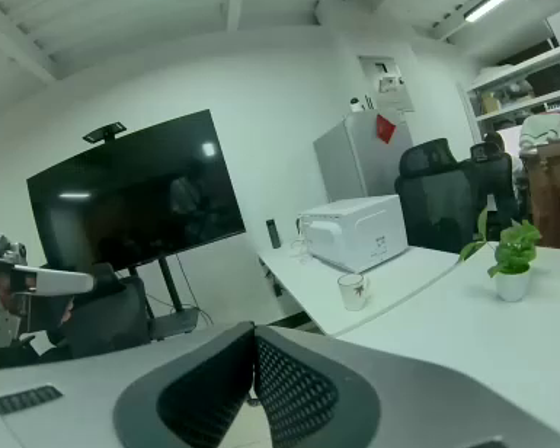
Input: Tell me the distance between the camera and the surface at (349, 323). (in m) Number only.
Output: 0.57
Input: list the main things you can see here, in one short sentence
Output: there's a tv on a stand, a white microwave, a mug, a potted plant, a white table, some dark chairs and shelves.
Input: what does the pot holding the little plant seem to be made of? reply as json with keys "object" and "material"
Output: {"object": "plant pot", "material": "plastic or ceramic"}
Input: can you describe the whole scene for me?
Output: it's an indoor room with pale walls, seen at a tilt, with the gripper's fingers at the bottom of the view. a white table holds a few everyday items, and there's a big display on a stand off to the left. office chairs, a tall cabinet-like unit and some cluttered shelves fill the background.
